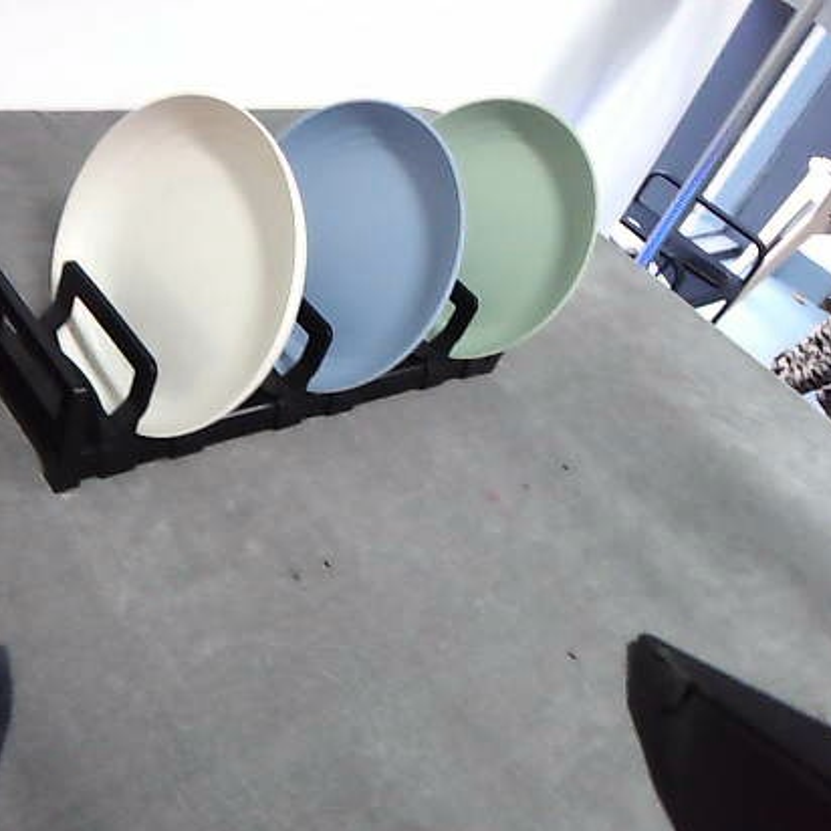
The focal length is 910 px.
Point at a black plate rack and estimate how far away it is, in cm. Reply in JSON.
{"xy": [79, 442], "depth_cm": 51.5}
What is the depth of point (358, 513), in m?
0.600
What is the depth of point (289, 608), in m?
0.523
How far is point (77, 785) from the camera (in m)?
0.415
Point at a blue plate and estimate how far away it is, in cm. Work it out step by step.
Pixel: (372, 166)
Opposite edges: (363, 100), (394, 363)
Size in pixels = √((394 - 363)² + (363 - 100)²) = 265 px
Real size ≈ 18.6 cm
Depth = focal length × real size / size in pixels = 910 × 18.6 / 265 = 63.9 cm
